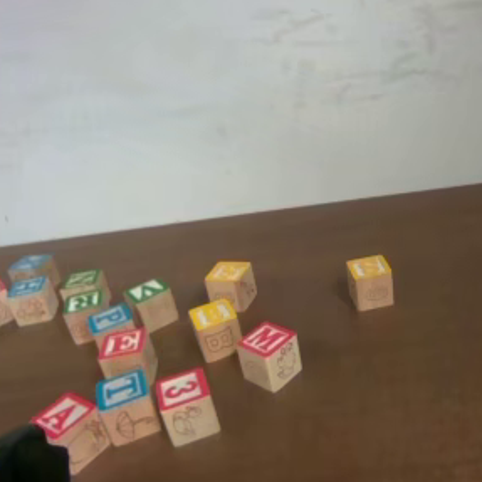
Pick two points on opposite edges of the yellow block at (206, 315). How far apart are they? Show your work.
True size ≈ 2.9 cm
Opposite edges: (193, 320), (232, 308)
Apparent size = √((232 − 193)² + (320 − 308)²) = 41 px
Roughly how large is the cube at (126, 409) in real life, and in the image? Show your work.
True size ≈ 4.1 cm
Opposite edges: (116, 376), (136, 438)
Apparent size = √((136 − 116)² + (438 − 376)²) = 65 px
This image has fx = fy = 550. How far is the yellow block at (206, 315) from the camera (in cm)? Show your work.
Distance = focal length × true size ÷ apparent size = 550 × 2.9 ÷ 41 = 38.9 cm
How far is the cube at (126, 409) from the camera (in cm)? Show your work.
Distance = focal length × true size ÷ apparent size = 550 × 4.1 ÷ 65 = 34.7 cm
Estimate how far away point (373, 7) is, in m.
0.53
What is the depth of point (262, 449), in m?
0.32
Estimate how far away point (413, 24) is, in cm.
54.2
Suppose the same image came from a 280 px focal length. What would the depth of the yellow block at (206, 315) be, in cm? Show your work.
Distance = focal length × true size ÷ apparent size = 280 × 2.9 ÷ 41 = 19.8 cm
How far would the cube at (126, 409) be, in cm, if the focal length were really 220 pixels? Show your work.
Distance = focal length × true size ÷ apparent size = 220 × 4.1 ÷ 65 = 13.9 cm
